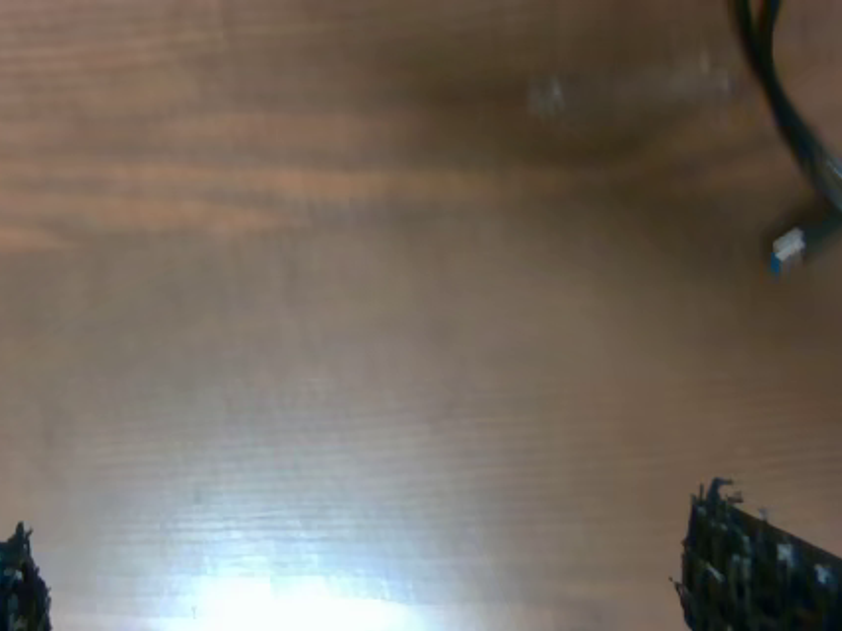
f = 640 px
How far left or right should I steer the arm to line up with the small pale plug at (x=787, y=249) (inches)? About 7 in right, I think.
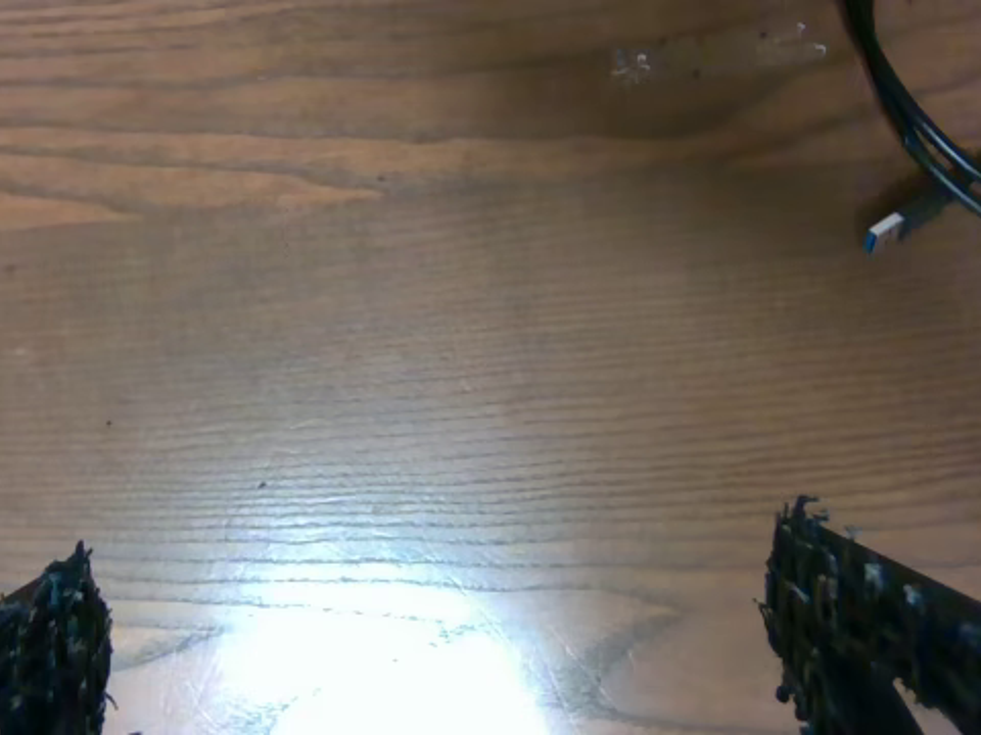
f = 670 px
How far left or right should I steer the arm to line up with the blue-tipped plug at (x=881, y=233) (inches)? About 7 in right, I think.
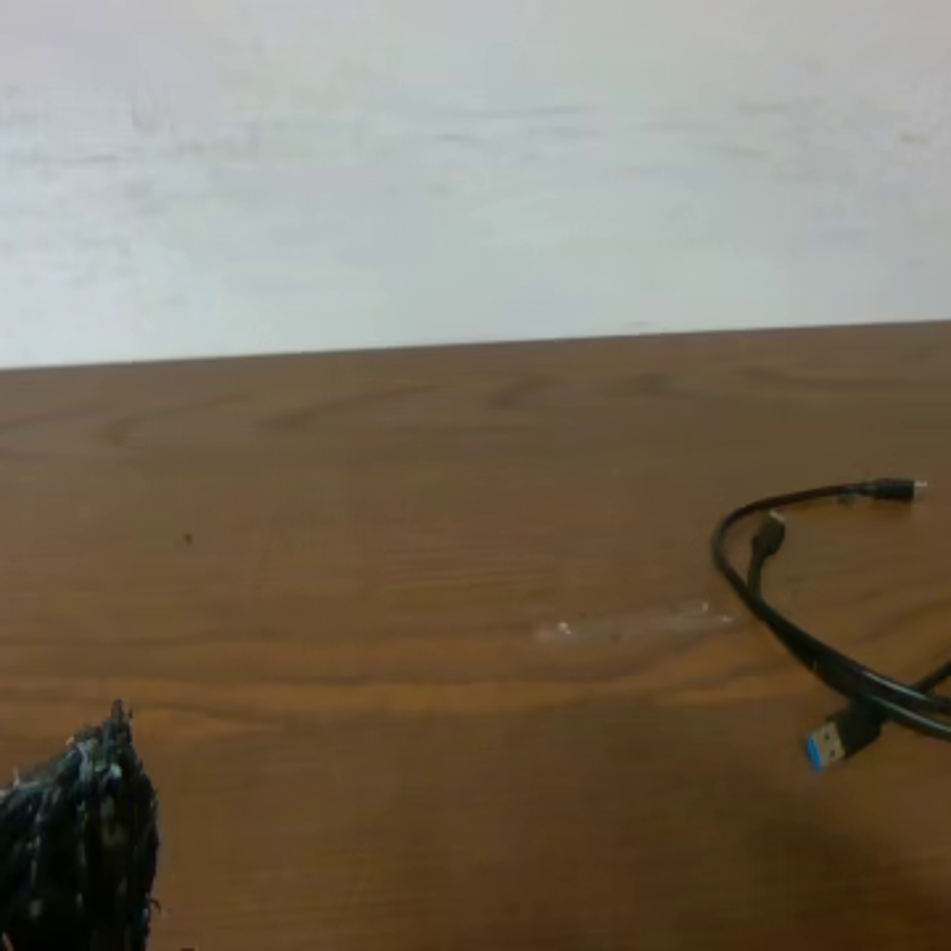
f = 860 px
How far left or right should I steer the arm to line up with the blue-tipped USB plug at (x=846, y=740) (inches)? About 4 in right, I think.
